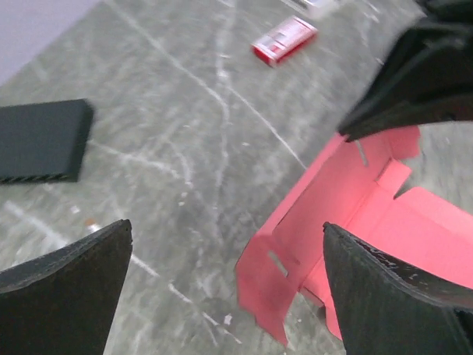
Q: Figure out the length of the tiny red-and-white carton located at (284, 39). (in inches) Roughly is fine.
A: 3
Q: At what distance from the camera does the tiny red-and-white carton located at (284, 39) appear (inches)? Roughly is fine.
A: 16
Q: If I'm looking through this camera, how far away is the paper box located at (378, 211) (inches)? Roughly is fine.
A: 12
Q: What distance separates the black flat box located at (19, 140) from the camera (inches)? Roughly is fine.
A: 15
